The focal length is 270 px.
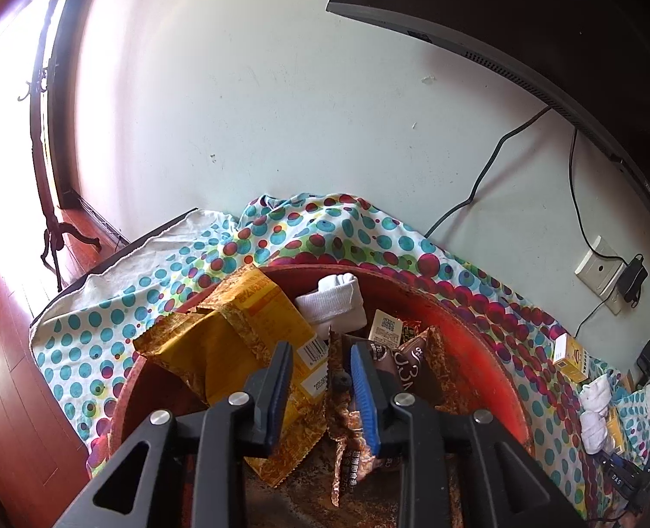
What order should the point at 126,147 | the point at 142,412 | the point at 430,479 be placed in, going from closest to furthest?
the point at 430,479
the point at 142,412
the point at 126,147

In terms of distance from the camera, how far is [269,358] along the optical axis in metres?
0.161

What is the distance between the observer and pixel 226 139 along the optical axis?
1.573ft

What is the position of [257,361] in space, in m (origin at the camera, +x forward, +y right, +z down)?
(0.157, -0.043, 0.062)

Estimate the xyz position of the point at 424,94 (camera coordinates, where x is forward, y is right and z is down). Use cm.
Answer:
(30.6, 14.4, -24.8)

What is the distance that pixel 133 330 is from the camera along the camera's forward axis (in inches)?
12.14

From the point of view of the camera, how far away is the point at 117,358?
27.0 centimetres

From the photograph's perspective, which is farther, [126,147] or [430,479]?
[126,147]

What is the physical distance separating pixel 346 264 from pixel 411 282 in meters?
0.092

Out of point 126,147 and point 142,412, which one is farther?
point 126,147

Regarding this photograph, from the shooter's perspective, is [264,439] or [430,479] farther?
[264,439]

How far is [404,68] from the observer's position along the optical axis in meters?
0.296

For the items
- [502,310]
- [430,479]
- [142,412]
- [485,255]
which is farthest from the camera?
[485,255]

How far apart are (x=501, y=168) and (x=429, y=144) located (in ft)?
0.376

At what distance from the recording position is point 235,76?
0.400 metres

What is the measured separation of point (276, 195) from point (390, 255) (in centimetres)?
25.7

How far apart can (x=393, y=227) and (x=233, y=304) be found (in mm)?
295

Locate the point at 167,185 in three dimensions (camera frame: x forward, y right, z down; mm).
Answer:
(625, -438, -225)

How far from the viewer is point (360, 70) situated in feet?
1.061

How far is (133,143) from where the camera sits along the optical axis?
0.613 meters

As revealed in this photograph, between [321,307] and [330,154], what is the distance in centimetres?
29.7

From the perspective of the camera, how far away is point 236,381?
151 mm

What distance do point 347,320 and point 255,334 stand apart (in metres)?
0.084
